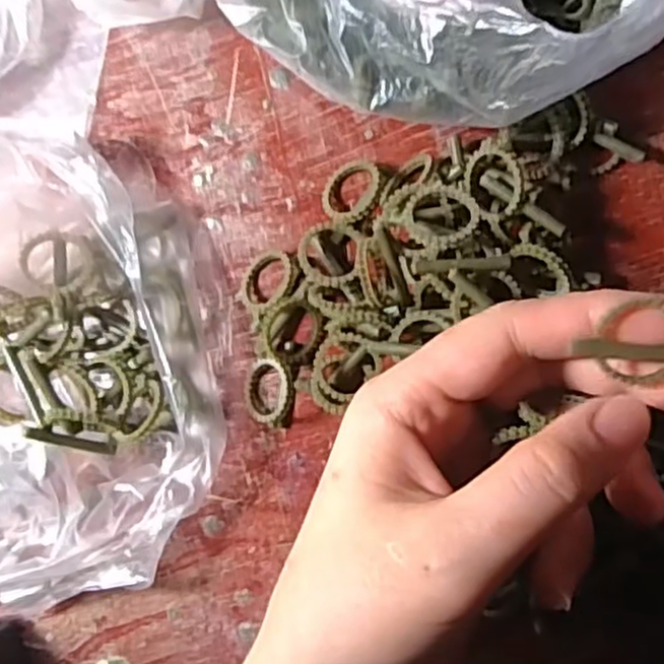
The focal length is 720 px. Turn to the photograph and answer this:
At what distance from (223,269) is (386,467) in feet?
0.389

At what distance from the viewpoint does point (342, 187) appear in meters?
0.266

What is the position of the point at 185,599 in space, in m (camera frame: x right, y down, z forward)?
(-0.055, 0.103, 0.274)

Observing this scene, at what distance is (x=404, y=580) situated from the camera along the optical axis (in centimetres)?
16.3

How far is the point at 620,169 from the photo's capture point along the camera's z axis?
0.251 metres

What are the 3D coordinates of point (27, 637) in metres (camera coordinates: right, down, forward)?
(-0.117, 0.120, 0.281)

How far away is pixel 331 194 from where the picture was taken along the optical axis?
0.869 feet

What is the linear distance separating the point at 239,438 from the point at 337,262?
75 millimetres

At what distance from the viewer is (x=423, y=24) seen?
0.211 m

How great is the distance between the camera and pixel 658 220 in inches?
9.81

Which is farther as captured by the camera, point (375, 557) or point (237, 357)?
point (237, 357)

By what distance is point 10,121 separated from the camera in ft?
0.921

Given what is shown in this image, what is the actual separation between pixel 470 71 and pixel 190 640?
8.78 inches

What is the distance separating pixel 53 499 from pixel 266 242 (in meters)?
0.120

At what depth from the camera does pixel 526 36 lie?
0.644 feet

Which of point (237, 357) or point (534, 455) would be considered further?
point (237, 357)

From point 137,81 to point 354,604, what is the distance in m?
0.204

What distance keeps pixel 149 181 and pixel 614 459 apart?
0.193 m

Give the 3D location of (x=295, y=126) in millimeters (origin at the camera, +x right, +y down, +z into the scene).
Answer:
(-11, -72, 270)

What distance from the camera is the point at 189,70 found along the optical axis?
27.6 cm

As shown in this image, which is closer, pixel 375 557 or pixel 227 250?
pixel 375 557
